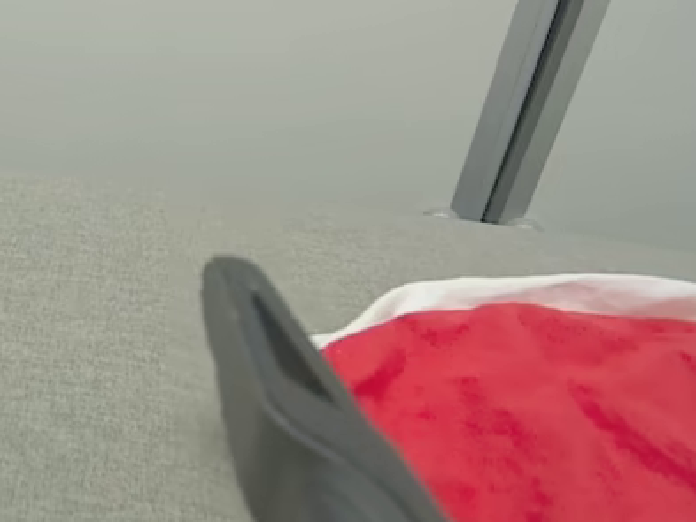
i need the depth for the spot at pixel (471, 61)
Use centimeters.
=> 74.9
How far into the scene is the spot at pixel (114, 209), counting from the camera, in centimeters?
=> 41.1
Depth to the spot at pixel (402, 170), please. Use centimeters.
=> 78.9
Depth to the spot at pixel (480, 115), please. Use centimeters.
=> 77.5
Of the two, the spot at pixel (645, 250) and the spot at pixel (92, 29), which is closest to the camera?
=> spot at pixel (645, 250)
